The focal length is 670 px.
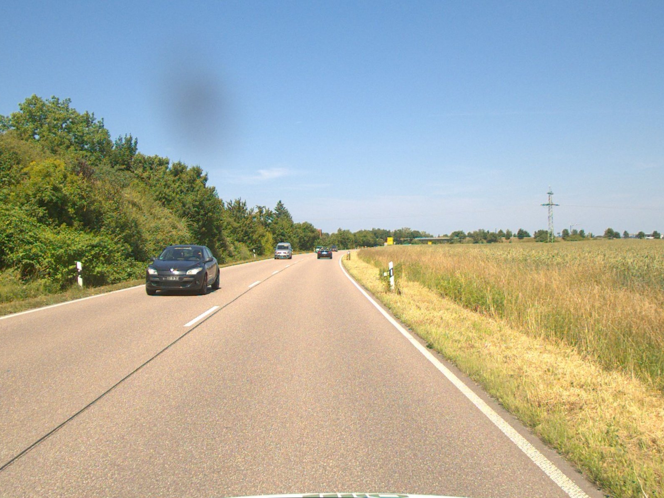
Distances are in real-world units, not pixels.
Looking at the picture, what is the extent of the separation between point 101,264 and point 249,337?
14958 millimetres

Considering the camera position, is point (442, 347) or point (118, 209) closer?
point (442, 347)

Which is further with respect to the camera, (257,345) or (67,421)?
(257,345)

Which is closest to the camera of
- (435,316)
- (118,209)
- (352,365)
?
(352,365)

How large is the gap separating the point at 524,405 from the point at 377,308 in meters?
10.1

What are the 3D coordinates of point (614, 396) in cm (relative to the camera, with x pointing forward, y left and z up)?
(671, -280, -139)

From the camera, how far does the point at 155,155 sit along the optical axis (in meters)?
53.9

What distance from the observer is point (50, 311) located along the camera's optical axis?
15.1 meters

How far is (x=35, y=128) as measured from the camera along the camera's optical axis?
53.7 metres

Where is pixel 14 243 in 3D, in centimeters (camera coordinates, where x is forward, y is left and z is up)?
(2336, 1116, 18)

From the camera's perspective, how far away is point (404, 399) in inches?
264

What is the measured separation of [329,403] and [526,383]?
82.1 inches

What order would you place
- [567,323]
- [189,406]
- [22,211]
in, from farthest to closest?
[22,211]
[567,323]
[189,406]

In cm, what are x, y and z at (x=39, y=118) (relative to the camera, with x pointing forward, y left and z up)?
(5587, 2462, 1045)

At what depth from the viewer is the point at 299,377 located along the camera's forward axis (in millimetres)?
7787

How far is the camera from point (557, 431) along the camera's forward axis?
536 centimetres

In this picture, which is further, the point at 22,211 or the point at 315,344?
the point at 22,211

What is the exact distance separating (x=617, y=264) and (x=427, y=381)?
11.2 metres

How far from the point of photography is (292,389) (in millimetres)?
7189

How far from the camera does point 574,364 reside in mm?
8825

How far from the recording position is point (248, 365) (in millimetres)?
8496

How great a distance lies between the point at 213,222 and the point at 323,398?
54.8 m

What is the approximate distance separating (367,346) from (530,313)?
3.88m
